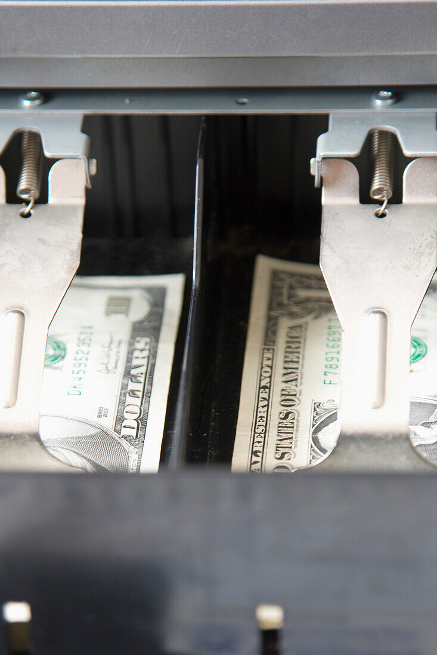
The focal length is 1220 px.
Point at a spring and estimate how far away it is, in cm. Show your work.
Pixel: (382, 169)
Edges: (381, 217), (383, 130)
Size in pixels = √((383 − 381)² + (217 − 130)²) = 87 px
Physical size ≈ 2.4 cm
Distance from the camera = focal length × physical size / size in pixels = 1220 × 2.4 / 87 = 33.7 cm
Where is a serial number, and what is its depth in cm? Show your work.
Pixel: (332, 352)
Edges: (331, 384), (334, 318)
Size in pixels = √((334 − 331)² + (384 − 318)²) = 66 px
Physical size ≈ 2.0 cm
Distance from the camera = focal length × physical size / size in pixels = 1220 × 2.0 / 66 = 37.0 cm
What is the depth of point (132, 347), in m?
0.38
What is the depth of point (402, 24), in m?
0.30
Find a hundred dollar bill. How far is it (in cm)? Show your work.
Pixel: (111, 371)
Edges: (91, 470), (130, 277)
Size in pixels = √((130 − 91)² + (470 − 277)²) = 197 px
Physical size ≈ 6.0 cm
Distance from the camera = focal length × physical size / size in pixels = 1220 × 6.0 / 197 = 37.2 cm
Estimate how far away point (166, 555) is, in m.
0.27
